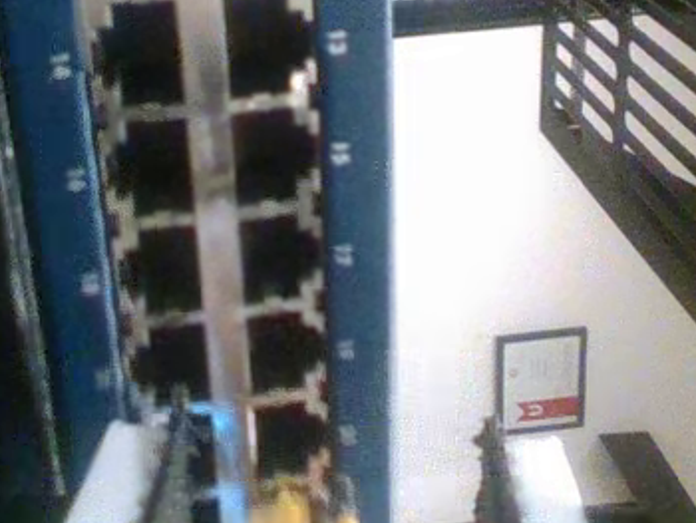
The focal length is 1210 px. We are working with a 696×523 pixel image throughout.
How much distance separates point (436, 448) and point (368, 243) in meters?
4.45

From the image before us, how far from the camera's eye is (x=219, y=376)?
0.15 meters

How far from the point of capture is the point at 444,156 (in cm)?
381.7

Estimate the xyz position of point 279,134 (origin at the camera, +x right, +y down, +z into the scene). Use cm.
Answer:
(-0.8, -1.5, 14.0)

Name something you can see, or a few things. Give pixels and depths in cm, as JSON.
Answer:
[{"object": "numbered block", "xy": [199, 231], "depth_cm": 14.4}]

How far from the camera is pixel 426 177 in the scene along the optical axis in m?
3.85

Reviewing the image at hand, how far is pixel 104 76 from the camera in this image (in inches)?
5.22

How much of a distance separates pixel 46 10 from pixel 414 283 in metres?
3.94

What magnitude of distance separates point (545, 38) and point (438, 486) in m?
4.16

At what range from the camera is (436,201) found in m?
3.90

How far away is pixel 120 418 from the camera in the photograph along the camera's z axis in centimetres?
15.4

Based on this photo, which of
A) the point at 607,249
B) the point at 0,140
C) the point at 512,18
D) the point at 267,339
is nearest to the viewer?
the point at 0,140

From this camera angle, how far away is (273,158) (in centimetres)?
14.1

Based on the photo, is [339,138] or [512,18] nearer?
[339,138]

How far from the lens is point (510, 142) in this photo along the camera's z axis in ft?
12.62

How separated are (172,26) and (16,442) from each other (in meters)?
0.05

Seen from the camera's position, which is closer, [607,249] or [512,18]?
[512,18]

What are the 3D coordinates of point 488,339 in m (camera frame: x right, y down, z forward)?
(0.494, 0.273, 4.296)
